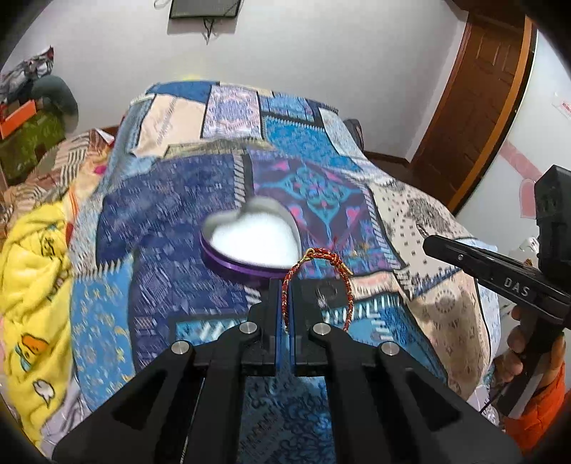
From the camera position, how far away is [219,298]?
18.0cm

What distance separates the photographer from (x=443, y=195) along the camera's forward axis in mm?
1593

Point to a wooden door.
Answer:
[482,107]

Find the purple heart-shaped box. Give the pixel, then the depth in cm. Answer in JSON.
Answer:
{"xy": [255, 243], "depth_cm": 20.8}

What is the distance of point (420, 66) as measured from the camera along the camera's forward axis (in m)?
1.233

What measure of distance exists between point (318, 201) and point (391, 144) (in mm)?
2030

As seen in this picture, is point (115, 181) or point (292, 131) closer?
point (115, 181)

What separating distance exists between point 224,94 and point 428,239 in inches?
28.47

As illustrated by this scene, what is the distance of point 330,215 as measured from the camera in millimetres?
293

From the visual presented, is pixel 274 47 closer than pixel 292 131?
No

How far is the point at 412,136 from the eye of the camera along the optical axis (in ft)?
6.029

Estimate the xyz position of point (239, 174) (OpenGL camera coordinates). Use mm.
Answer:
(-65, 76, -291)

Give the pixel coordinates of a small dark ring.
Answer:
(327, 291)

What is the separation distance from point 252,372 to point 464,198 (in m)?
1.382

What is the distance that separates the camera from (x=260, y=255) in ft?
0.656

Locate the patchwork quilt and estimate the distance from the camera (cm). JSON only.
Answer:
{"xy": [314, 178], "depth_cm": 32.8}

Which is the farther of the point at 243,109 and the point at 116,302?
the point at 243,109

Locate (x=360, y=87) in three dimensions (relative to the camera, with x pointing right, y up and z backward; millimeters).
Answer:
(565, 1093, -1358)

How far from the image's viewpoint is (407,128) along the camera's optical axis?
1.750 m

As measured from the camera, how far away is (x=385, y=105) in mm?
1517

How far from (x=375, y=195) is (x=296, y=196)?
0.154 m

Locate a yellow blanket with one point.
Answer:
(32, 271)
